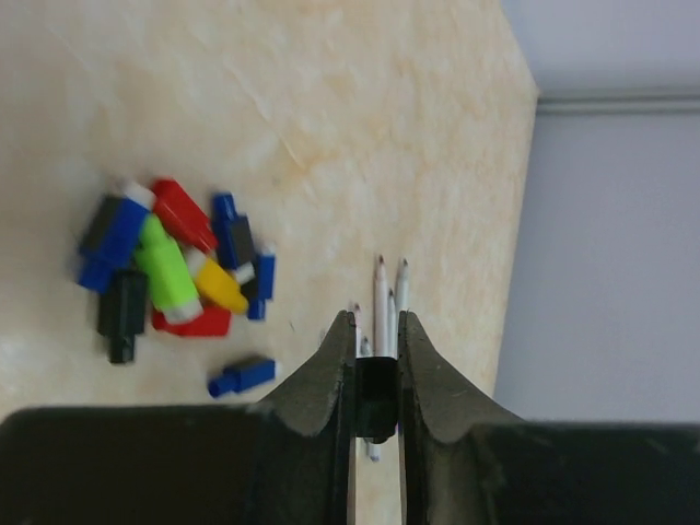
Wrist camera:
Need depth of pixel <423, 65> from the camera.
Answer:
36.8cm
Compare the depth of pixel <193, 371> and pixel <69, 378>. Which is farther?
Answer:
pixel <193, 371>
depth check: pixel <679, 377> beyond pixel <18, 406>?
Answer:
yes
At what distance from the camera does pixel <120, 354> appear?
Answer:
17.6cm
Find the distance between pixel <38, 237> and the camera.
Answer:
15.7cm
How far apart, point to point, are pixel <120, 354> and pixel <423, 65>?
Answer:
30.5cm
